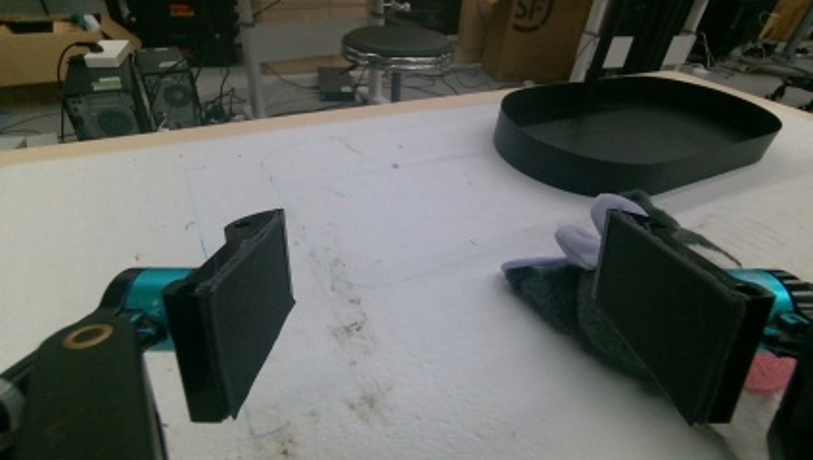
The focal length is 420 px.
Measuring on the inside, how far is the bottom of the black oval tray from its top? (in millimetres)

29 mm

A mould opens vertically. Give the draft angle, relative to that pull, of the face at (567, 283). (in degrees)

38 deg

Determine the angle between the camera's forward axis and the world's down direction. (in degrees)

53 deg

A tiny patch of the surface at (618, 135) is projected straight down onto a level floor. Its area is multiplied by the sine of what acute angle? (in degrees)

89 deg

